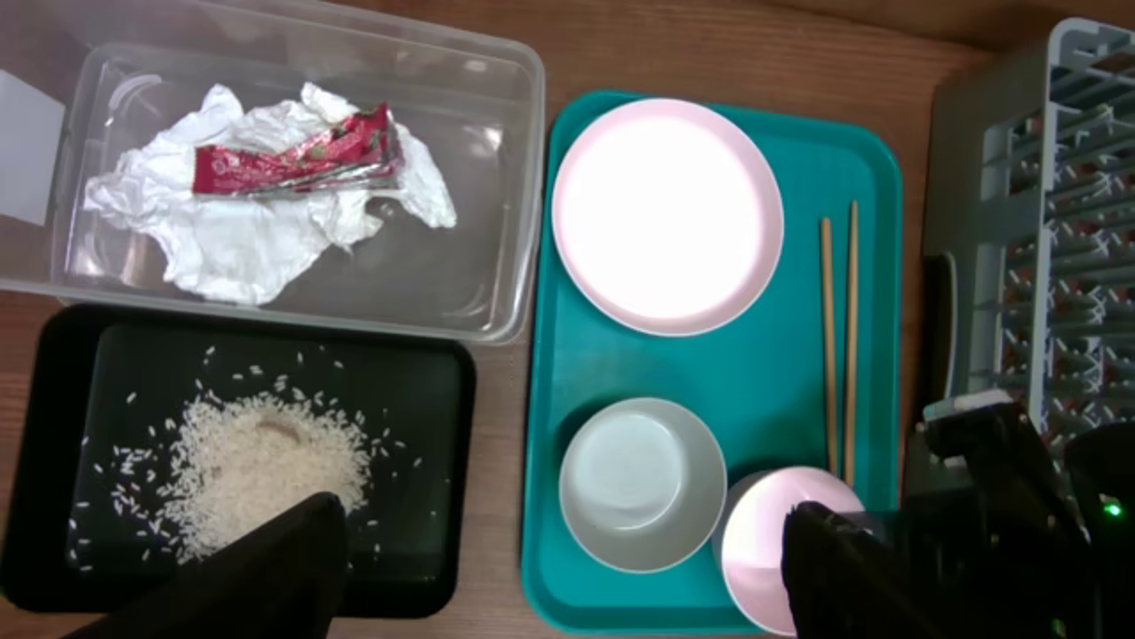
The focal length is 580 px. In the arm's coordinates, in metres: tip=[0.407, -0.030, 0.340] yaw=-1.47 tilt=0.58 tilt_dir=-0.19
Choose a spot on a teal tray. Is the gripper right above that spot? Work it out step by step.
Teal tray: pixel (738, 373)
Going straight down, the gripper lands at: (482, 407)
Error right in the image ≈ 0.205 m
Error up in the image ≈ 0.028 m
Image right, in the arm's axes = (cos(yaw), sin(yaw)) = (cos(-1.47), sin(-1.47)) = (0.101, -0.995)
Image up, in the arm's axes = (-sin(yaw), cos(yaw)) = (0.995, 0.101)
Move = error right × image right + error up × image up = 0.205 × (0.101, -0.995) + 0.028 × (0.995, 0.101) = (0.049, -0.201) m
Target = tip + move = (0.407, -0.030) + (0.049, -0.201) = (0.456, -0.231) m
Distance to move = √(0.049² + (-0.201)²) = 0.207 m
Lined up (within 0.02 m)? 0.207 ≥ 0.02, so no
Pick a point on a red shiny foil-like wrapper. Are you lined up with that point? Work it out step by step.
Red shiny foil-like wrapper: pixel (348, 157)
Going straight down, the gripper lands at: (482, 407)
Error right in the image ≈ -0.096 m
Error up in the image ≈ 0.168 m
Image right, in the arm's axes = (cos(yaw), sin(yaw)) = (cos(-1.47), sin(-1.47)) = (0.101, -0.995)
Image up, in the arm's axes = (-sin(yaw), cos(yaw)) = (0.995, 0.101)
Move = error right × image right + error up × image up = -0.096 × (0.101, -0.995) + 0.168 × (0.995, 0.101) = (0.157, 0.112) m
Target = tip + move = (0.407, -0.030) + (0.157, 0.112) = (0.564, 0.082) m
Distance to move = √(0.157² + 0.112²) = 0.193 m
Lined up (within 0.02 m)? 0.193 ≥ 0.02, so no
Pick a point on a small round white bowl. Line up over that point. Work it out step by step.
Small round white bowl: pixel (644, 481)
Going straight down, the gripper lands at: (482, 407)
Error right in the image ≈ 0.125 m
Error up in the image ≈ -0.057 m
Image right, in the arm's axes = (cos(yaw), sin(yaw)) = (cos(-1.47), sin(-1.47)) = (0.101, -0.995)
Image up, in the arm's axes = (-sin(yaw), cos(yaw)) = (0.995, 0.101)
Move = error right × image right + error up × image up = 0.125 × (0.101, -0.995) + (-0.057) × (0.995, 0.101) = (-0.044, -0.130) m
Target = tip + move = (0.407, -0.030) + (-0.044, -0.130) = (0.363, -0.160) m
Distance to move = √((-0.044)² + (-0.130)²) = 0.137 m
Lined up before moving (within 0.02 m)? 0.137 ≥ 0.02, so no
